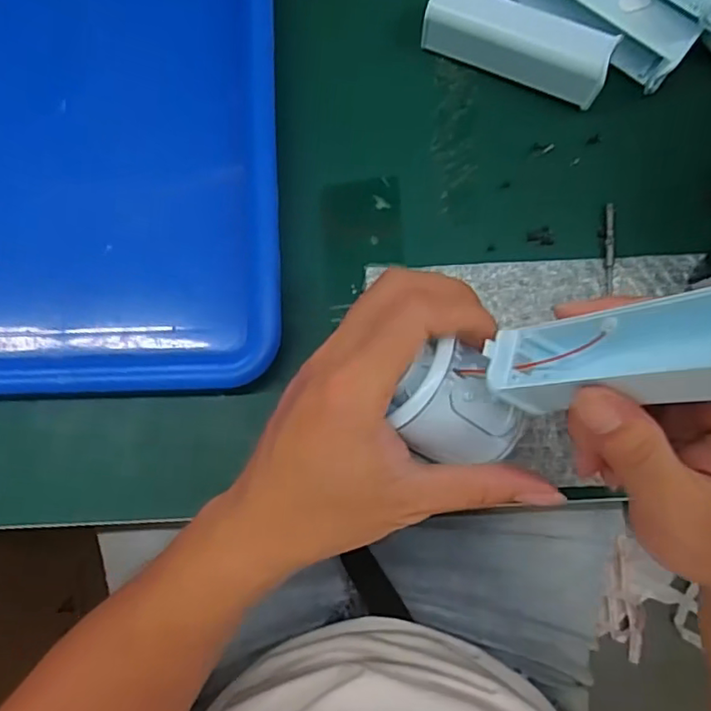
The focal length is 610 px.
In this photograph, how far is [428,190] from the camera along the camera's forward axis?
1.168 ft

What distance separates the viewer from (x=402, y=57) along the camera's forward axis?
0.36 meters

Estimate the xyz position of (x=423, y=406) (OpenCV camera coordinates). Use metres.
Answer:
(0.026, 0.020, 0.240)

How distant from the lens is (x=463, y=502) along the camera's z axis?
0.788 ft

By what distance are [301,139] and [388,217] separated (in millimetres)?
65

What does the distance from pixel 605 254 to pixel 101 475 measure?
0.31 m

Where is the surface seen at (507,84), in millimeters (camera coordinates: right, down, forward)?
(86, -154, 363)

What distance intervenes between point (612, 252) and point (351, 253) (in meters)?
0.14

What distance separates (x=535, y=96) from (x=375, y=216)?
114 millimetres

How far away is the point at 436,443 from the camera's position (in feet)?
0.83

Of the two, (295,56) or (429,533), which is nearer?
(295,56)

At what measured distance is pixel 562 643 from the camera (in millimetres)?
472

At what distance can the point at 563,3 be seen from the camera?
359 millimetres

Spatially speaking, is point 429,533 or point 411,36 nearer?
point 411,36

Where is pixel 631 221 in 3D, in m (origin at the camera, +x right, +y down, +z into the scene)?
(0.153, -0.074, 0.348)

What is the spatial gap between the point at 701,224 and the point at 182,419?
12.13 inches

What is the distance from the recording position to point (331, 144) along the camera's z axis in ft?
1.16

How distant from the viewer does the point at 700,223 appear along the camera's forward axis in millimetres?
346

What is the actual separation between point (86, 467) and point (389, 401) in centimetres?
20.2

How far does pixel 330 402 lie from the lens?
230 millimetres

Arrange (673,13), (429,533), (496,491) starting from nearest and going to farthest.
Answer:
(496,491)
(673,13)
(429,533)

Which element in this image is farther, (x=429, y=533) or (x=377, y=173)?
(x=429, y=533)

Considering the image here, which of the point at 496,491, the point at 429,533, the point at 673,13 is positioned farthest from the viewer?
the point at 429,533
